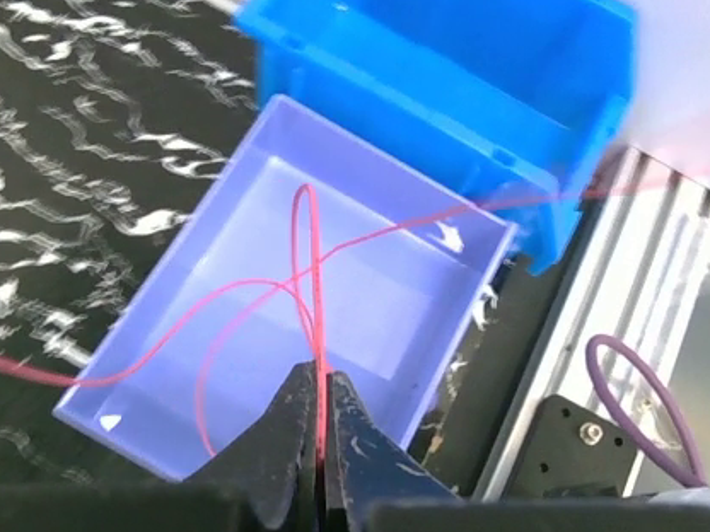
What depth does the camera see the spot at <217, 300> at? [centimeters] approximately 43.1 centimeters
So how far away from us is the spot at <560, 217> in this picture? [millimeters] approximately 405 millimeters
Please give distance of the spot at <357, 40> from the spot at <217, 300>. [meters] approximately 0.236 meters
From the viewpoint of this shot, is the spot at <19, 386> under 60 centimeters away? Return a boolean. true
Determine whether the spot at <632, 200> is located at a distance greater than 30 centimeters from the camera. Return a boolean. true
